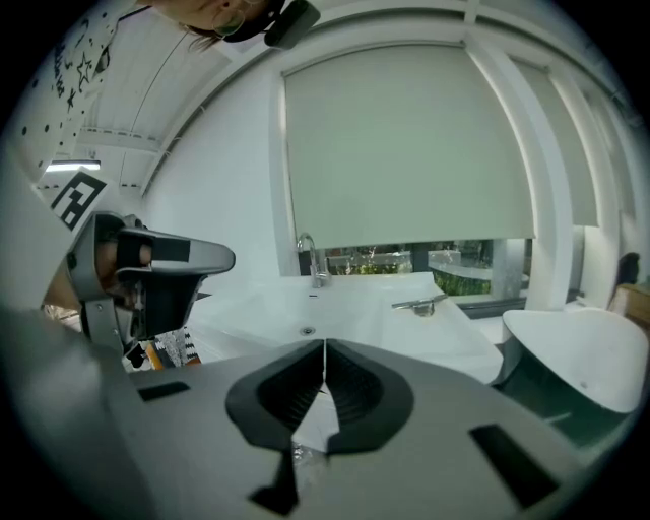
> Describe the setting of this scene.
It is a bright indoor room with white walls, a white sink area and large windows with pale blinds.
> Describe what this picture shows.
A fisheye view over a gripper's dark jaws shows a white sink with a faucet in front of a window with a lowered blind, with another gripper-like device at the left and part of a person's head at the top.
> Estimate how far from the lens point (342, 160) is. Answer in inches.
Approx. 30.6 inches.
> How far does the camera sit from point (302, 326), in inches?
Approx. 24.1 inches.
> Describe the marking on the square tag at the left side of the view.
It has a blocky black-and-white pattern, like a fiducial marker.
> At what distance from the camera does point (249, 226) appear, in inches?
Approx. 34.2 inches.
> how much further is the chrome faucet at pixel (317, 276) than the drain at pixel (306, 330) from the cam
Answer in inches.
Approx. 3.7 inches.
